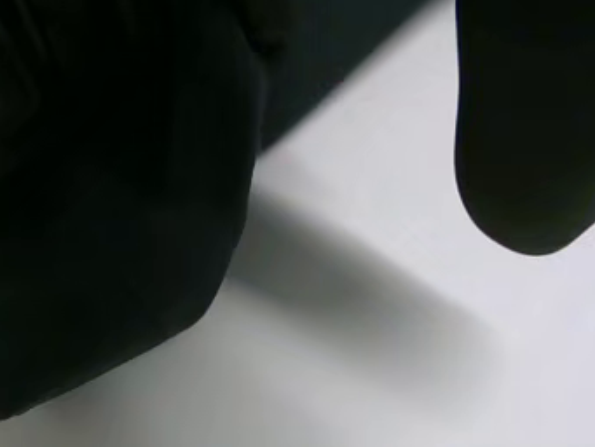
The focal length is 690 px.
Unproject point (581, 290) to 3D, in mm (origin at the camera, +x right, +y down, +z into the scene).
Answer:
(67, 16, 170)

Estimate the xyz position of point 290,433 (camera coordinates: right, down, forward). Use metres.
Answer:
(-0.002, 0.044, 0.145)

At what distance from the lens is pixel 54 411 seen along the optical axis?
0.476 ft

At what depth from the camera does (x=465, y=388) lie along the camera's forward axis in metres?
0.153

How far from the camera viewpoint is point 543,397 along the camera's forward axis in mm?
154

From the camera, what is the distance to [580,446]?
152 millimetres

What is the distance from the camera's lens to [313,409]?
0.148 metres

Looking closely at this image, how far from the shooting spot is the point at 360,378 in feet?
0.497

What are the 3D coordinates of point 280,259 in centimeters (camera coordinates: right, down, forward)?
(-0.4, 0.9, 16.7)

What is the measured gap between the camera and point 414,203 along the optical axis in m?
0.176

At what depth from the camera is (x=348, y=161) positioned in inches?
7.23

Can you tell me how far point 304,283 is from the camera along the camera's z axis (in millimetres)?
164
